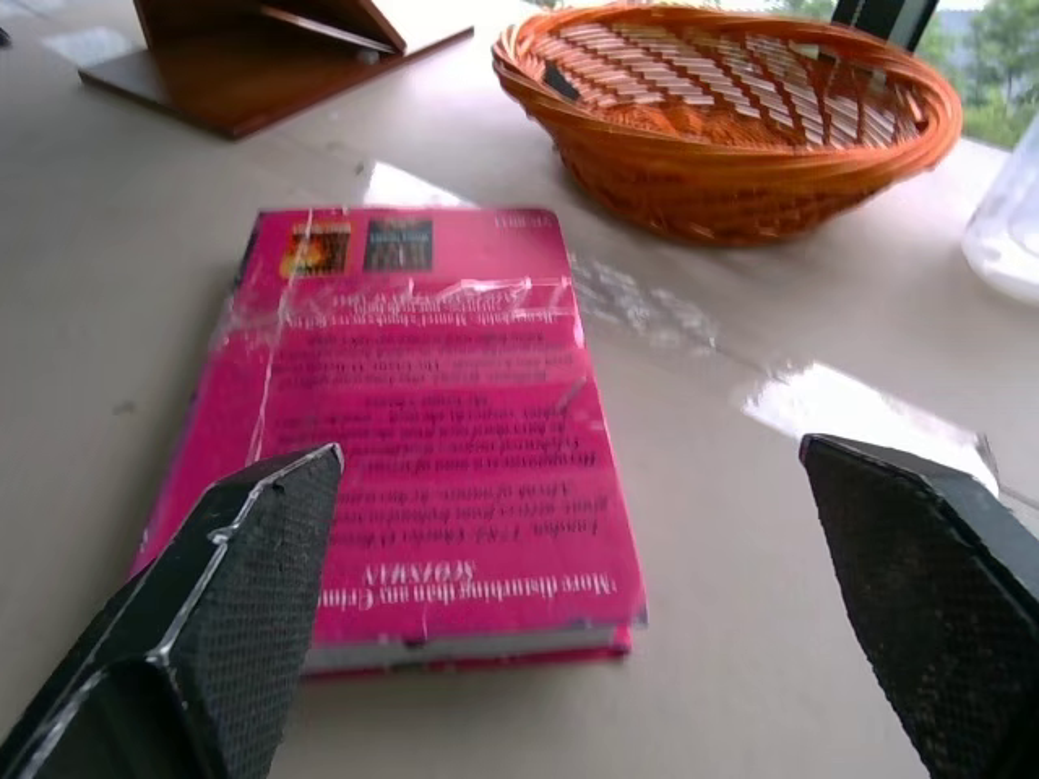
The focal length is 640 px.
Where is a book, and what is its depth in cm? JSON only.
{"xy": [409, 336], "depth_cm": 22.8}
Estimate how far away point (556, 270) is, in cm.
26.4
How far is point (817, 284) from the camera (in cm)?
32.1
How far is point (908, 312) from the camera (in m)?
0.311
